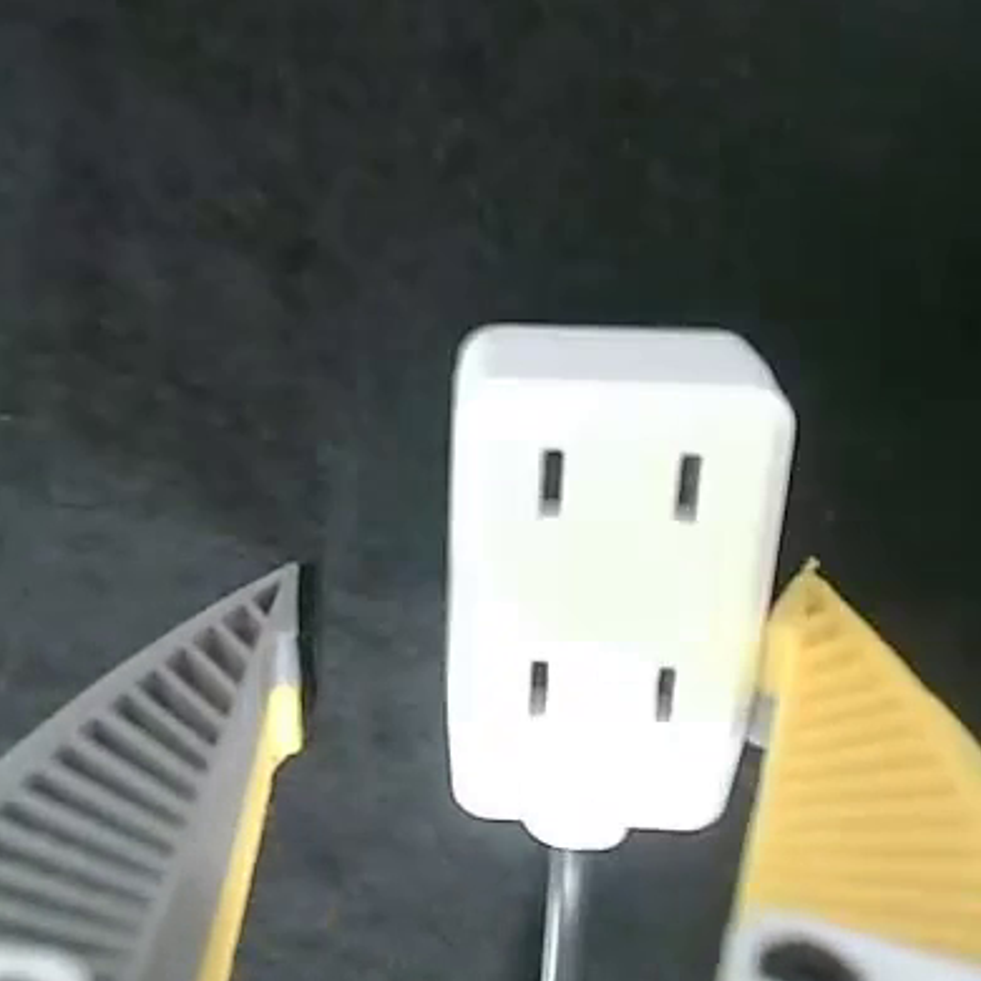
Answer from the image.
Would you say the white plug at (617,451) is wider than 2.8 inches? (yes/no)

No.

